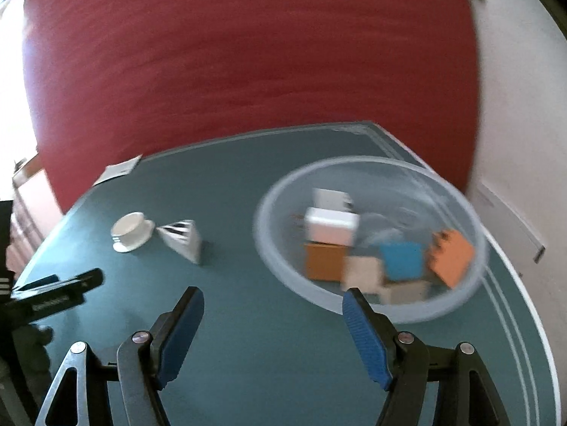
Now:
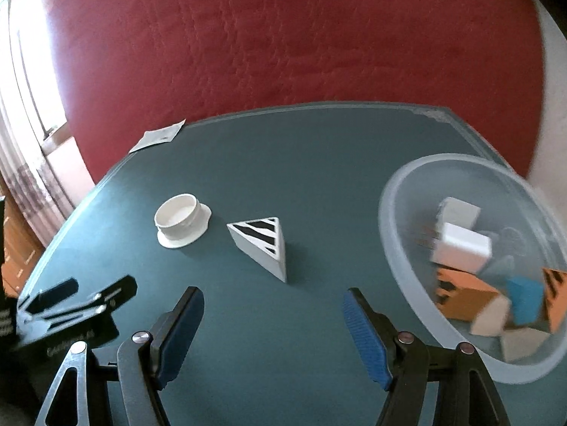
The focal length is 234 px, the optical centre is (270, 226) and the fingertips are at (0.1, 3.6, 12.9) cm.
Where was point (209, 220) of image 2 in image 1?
[152, 230]
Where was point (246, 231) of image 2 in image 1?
[169, 230]
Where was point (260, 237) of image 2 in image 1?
[177, 233]
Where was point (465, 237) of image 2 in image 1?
[332, 216]
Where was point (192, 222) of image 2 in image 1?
[138, 231]
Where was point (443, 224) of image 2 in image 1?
[310, 209]
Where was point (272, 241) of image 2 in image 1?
[185, 234]
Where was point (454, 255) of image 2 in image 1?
[322, 232]
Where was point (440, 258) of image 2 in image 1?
[312, 237]
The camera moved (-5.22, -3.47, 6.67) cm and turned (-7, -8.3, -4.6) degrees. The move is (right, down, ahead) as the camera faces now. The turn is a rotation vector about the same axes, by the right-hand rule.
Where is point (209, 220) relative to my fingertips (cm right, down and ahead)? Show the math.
Same point in image 1: (152, 230)
Lens distortion: small
Corrected for the turn = (152, 230) rotated by (7, 8.3, 4.6) degrees = (192, 194)
Disparity in y = 194 - 220 = -26 px
Pixels from centre = 194 - 226 = -32 px
Depth = (focal length · move down - pixels from centre · move ahead) / disparity = (234 · (-3.47) - (-32) · 6.67) / (-26) = (-811.98 - (-213.44)) / (-26) = -598.54 / (-26) = 23.0 cm
Right of the camera ≈ -6.2 cm
Down from the camera ≈ -0.7 cm
Offset = (right, down, depth) - fingertips = (-6.2, -0.7, 23.0) - (0.1, 3.6, 12.9) = (-6.3, -4.3, 10.1) cm
Would closing now pinch that exact spot? no
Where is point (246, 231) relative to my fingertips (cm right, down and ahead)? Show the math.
Same point in image 1: (169, 230)
Lens distortion: too large to triangulate
Depth ≈ 17.1 cm
Right of the camera = (x - centre x) · depth / focal length = (246 - 270) · 17.1 / 234 = -1.8 cm
Down from the camera = (y - centre y) · depth / focal length = (231 - 226) · 17.1 / 234 = 0.4 cm
Offset = (right, down, depth) - fingertips = (-1.8, 0.4, 17.1) - (0.1, 3.6, 12.9) = (-1.9, -3.2, 4.2) cm
Would closing now pinch that exact spot? no
